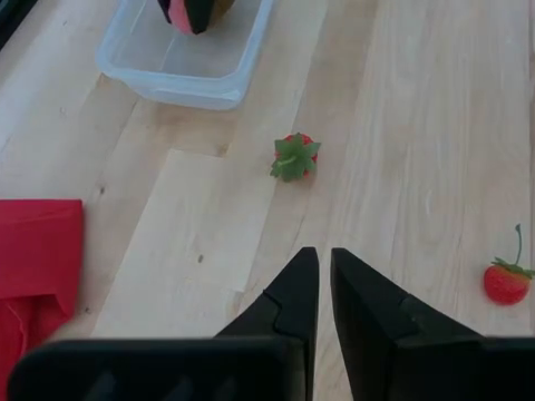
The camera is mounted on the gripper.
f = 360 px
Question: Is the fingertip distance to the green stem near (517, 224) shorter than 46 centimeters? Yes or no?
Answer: yes

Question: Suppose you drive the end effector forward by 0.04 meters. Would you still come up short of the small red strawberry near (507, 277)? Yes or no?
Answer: yes

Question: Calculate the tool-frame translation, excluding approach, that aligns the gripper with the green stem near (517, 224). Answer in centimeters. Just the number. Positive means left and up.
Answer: (-15.0, -4.6)

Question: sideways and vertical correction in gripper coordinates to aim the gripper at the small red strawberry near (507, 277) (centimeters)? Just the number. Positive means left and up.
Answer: (-12.4, -6.5)

